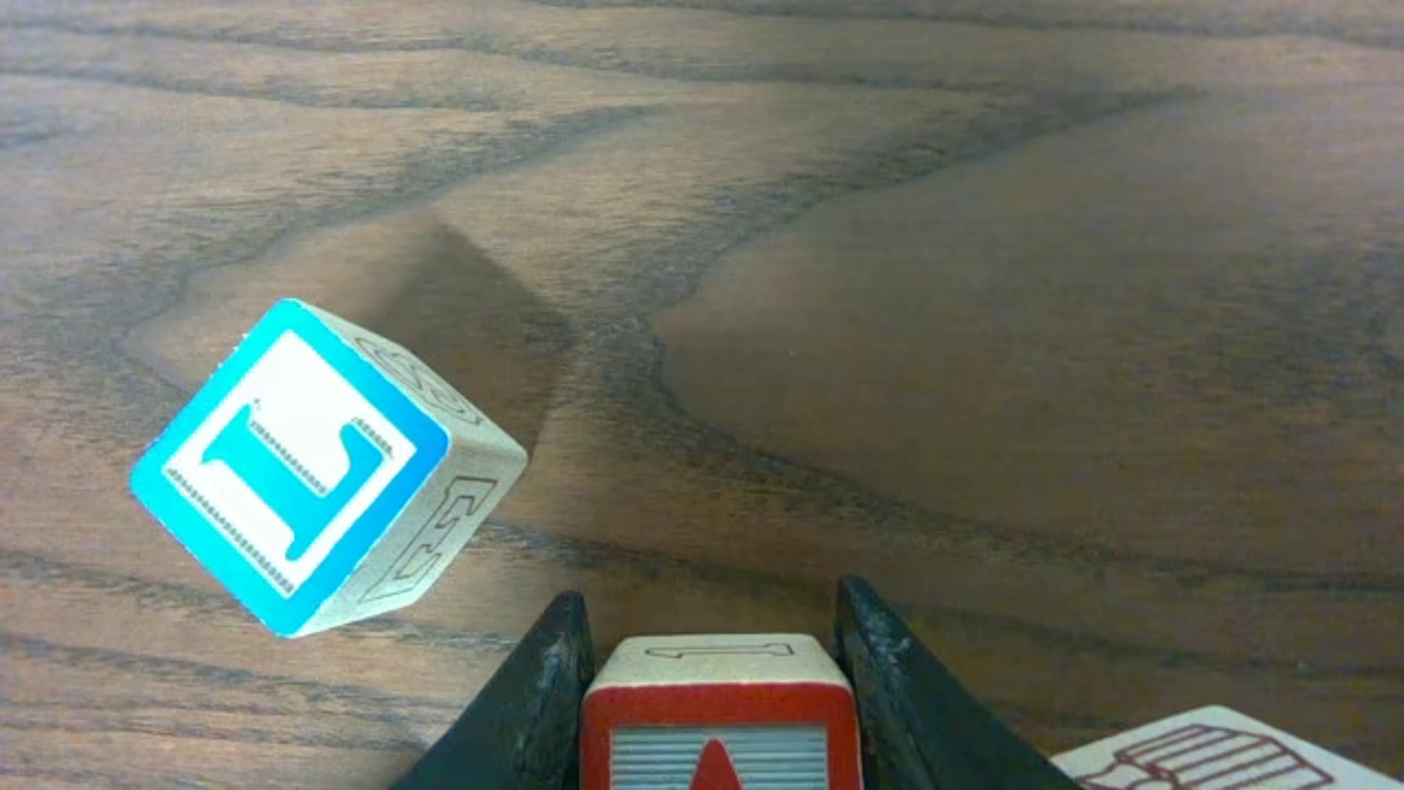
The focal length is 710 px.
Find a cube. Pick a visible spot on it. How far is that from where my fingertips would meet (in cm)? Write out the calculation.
Where the fingertips would meet: pixel (693, 653), depth ~ 9.5 cm
Cube: pixel (323, 475), depth ~ 8.2 cm
Forward = object depth - fingertip depth = 8.2 - 9.5 = -1.3 cm
Right of the fingertips ~ -4.3 cm
Down from the fingertips ~ -2.5 cm
Total distance = sqrt(forward**2 + right**2 + down**2) = sqrt((-1.3)**2 + (-4.3)**2 + (-2.5)**2) = 5.1 cm
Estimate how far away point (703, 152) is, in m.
0.118
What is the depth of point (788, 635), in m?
0.104
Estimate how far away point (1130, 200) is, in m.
0.111
